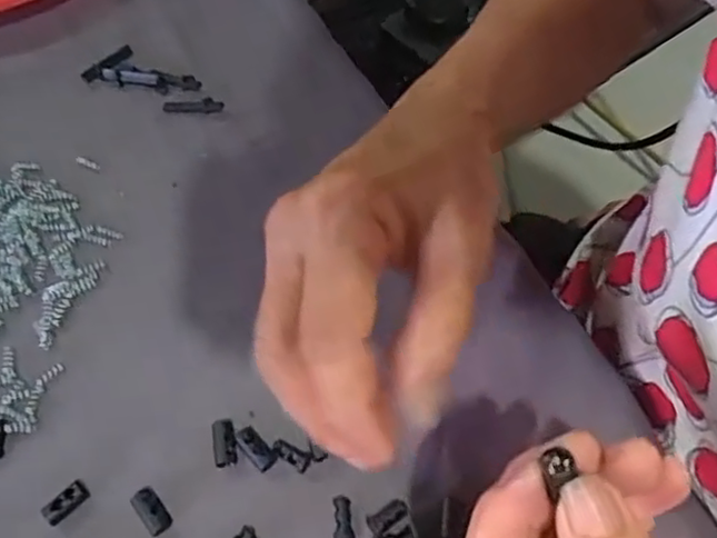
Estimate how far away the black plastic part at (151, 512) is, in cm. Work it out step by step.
Opposite edges: (139, 489), (165, 532)
Actual size ~ 2.1 cm
Size in the image = sqrt((165 - 139)**2 + (532 - 489)**2) = 50 px
Focal length ~ 710 px
Distance from the camera = focal length * actual size / size in the image = 710 * 2.1 / 50 = 29.8 cm
